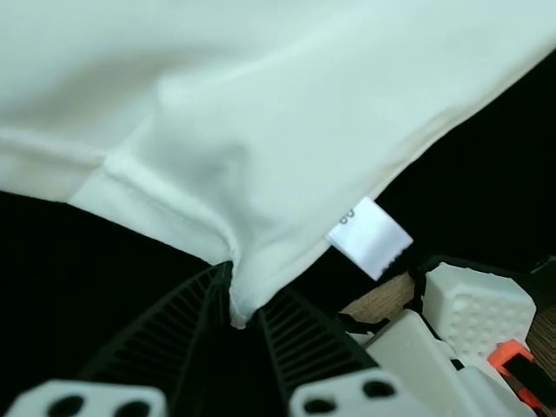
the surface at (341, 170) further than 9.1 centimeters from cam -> yes
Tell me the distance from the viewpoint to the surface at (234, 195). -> approximately 14.6 centimeters
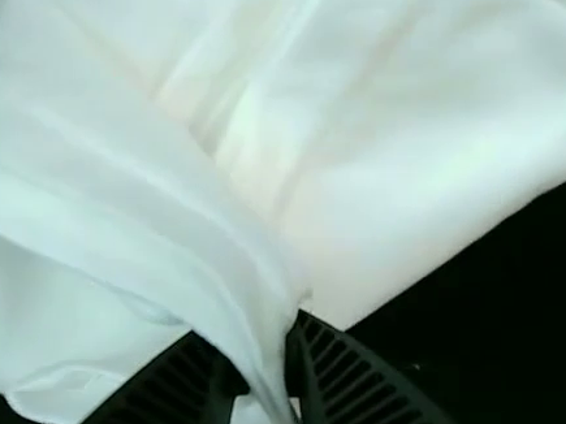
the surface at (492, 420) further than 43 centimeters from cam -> no
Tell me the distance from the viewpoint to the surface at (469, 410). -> approximately 18.6 centimeters
